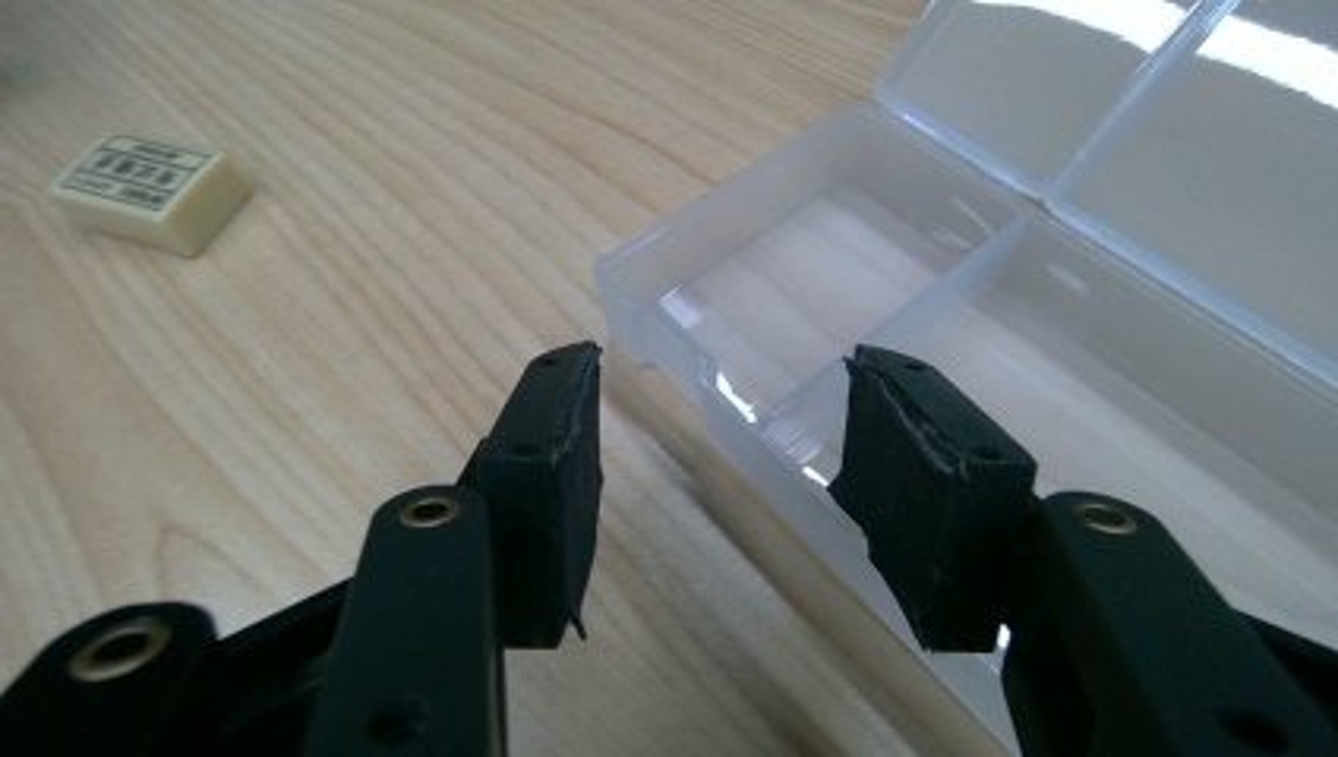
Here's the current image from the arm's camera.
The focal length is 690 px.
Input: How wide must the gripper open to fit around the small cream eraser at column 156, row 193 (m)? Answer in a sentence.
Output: For the small cream eraser at column 156, row 193, the width is 0.023 m.
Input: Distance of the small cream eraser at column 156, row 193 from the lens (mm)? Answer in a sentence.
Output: The z-distance from the camera to the small cream eraser at column 156, row 193 is 146 mm.
